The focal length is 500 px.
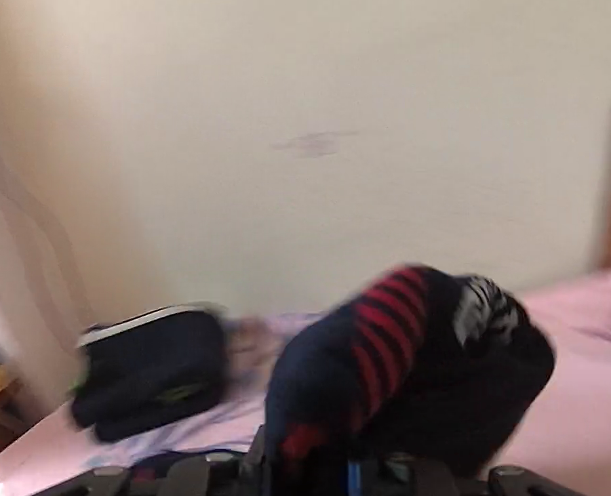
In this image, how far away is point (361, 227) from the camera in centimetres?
51.6

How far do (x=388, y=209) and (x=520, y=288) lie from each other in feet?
0.493

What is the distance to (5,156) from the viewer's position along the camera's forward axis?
800 mm

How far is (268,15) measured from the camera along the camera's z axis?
47.3cm

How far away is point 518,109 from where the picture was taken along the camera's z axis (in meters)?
0.400

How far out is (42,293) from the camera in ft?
3.110

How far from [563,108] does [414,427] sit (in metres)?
0.367

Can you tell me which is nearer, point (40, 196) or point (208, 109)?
point (208, 109)

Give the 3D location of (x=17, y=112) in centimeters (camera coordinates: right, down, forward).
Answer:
(-47.3, -24.1, 72.6)

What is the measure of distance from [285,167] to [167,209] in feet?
0.636

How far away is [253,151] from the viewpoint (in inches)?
21.37

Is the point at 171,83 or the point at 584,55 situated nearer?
the point at 584,55

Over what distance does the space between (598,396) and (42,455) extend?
568 millimetres

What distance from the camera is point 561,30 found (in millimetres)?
357

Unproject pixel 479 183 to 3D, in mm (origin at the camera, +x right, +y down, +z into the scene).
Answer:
(157, -62, 441)

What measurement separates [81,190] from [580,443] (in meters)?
0.714

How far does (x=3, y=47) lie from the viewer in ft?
2.259

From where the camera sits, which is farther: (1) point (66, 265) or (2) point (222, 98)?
(1) point (66, 265)

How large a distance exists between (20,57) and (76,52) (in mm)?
154

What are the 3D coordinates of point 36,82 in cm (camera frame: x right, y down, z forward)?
(-41.2, -27.1, 67.8)

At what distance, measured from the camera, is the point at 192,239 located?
63.6cm

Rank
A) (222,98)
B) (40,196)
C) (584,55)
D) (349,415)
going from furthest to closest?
(40,196) > (222,98) > (584,55) > (349,415)

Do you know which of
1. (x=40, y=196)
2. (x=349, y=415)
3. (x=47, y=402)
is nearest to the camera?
(x=349, y=415)
